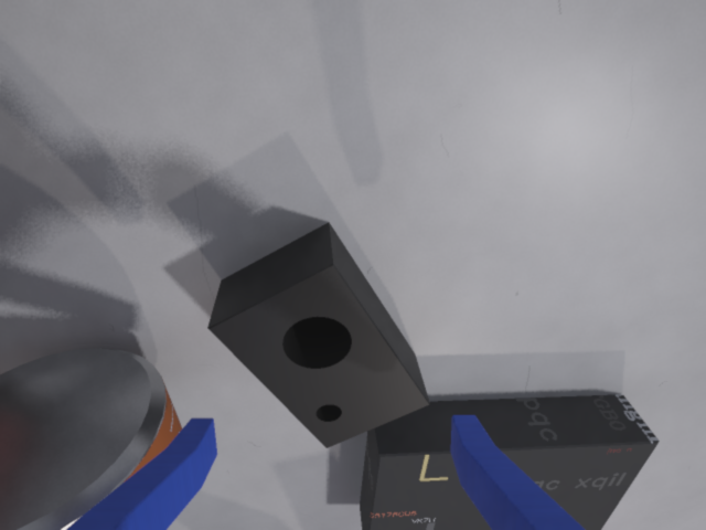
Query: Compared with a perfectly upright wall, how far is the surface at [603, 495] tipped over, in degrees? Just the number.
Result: 90
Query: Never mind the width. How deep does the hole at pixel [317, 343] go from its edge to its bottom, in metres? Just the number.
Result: 0.028
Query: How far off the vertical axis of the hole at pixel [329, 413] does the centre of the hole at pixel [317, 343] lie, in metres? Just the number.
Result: 0.038
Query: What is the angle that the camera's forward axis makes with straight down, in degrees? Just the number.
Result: 33
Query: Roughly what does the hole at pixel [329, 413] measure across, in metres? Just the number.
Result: 0.011
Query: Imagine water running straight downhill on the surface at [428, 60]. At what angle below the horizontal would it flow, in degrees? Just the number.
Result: 0
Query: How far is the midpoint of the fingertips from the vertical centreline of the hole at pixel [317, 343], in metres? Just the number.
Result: 0.018
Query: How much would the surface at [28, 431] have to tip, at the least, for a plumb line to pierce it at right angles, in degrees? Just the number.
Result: 90
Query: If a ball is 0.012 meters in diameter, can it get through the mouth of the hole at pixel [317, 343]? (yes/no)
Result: yes
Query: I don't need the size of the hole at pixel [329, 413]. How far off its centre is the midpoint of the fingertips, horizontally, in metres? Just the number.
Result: 0.020
